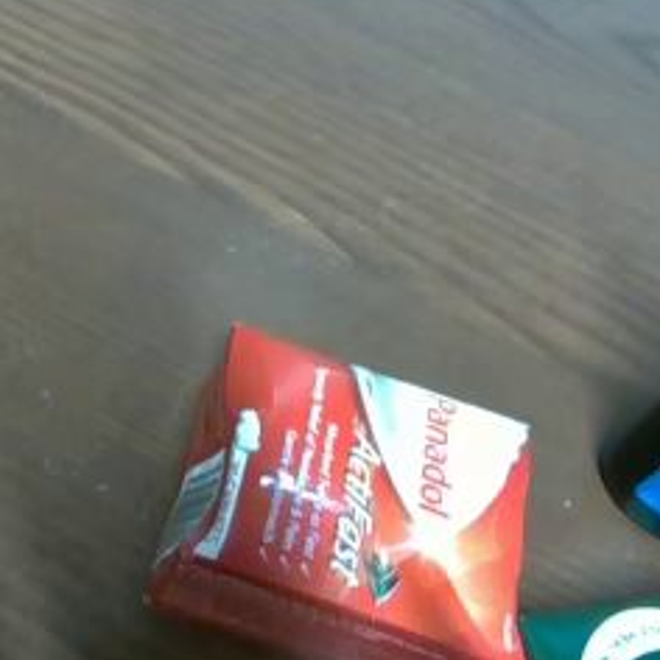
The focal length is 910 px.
Can you estimate how wide the red box actually is?
Answer: 84 mm
What's the distance from my viewpoint to the red box?
Answer: 205 mm
